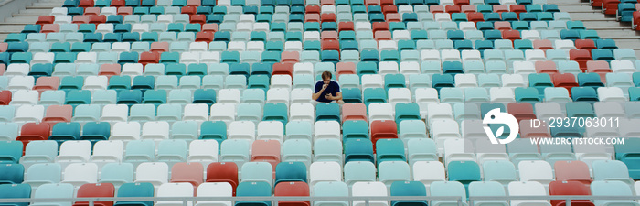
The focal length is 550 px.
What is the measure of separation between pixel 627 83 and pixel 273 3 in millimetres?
7786

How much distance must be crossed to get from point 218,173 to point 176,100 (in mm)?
2565

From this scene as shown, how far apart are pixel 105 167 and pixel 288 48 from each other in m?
4.96

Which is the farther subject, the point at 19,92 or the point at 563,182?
the point at 19,92

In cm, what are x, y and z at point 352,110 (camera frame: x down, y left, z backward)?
(10, -46, -777)

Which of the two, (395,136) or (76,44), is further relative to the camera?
(76,44)

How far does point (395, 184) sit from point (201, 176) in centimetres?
217

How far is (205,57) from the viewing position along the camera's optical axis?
10016 mm

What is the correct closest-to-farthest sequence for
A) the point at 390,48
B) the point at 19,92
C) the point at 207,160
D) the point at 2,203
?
the point at 2,203 < the point at 207,160 < the point at 19,92 < the point at 390,48

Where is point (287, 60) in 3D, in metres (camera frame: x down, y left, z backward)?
(-0.76, 0.59, -9.98)

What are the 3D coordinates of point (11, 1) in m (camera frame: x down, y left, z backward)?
(-2.42, 7.35, -13.10)

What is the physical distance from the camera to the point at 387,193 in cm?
575

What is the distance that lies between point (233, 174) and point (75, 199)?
179cm

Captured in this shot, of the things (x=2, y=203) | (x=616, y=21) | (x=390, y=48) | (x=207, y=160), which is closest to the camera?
(x=2, y=203)

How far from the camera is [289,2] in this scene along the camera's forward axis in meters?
13.1

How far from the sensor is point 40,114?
26.0ft

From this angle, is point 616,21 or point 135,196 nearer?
point 135,196

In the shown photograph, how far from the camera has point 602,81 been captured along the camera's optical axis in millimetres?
9305

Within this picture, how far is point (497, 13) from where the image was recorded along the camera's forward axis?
39.7 feet

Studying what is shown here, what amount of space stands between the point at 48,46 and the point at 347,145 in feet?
23.3

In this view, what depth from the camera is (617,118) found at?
7.55 metres

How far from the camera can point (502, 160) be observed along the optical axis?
630 centimetres

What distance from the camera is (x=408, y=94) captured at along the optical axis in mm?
8281
